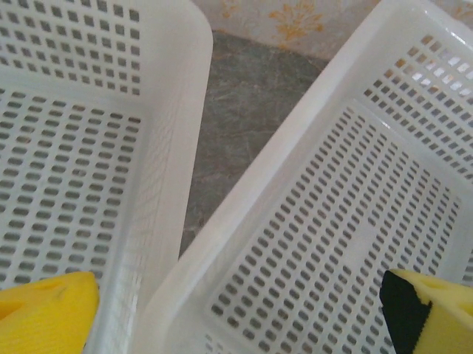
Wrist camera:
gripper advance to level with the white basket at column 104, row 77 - 180 mm.
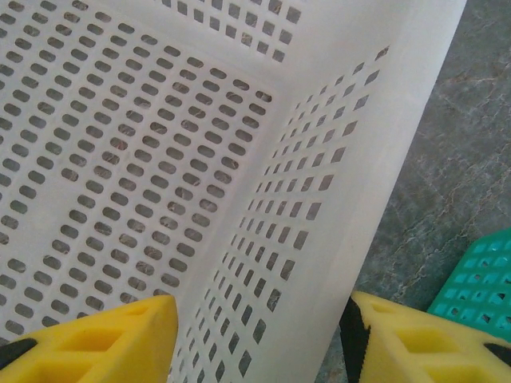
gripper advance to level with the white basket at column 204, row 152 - 110 mm.
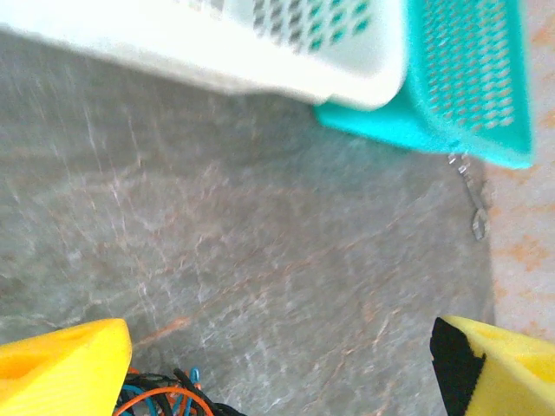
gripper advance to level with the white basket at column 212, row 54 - 43 mm.
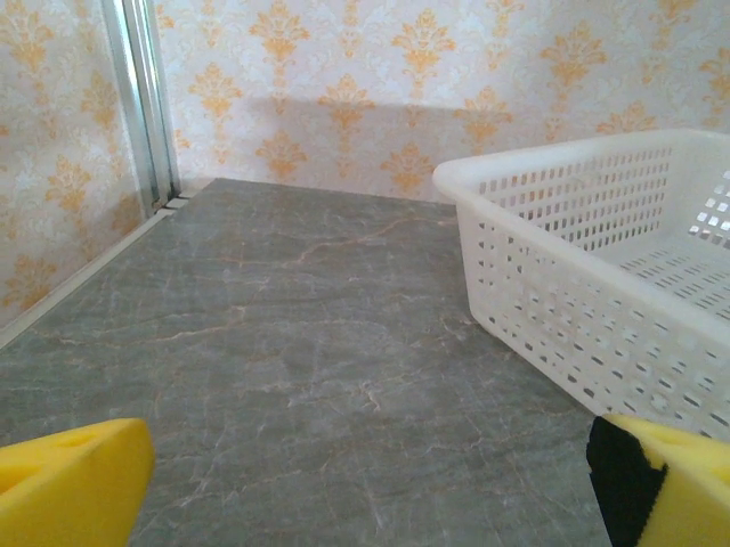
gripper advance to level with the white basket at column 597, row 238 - 297 mm.
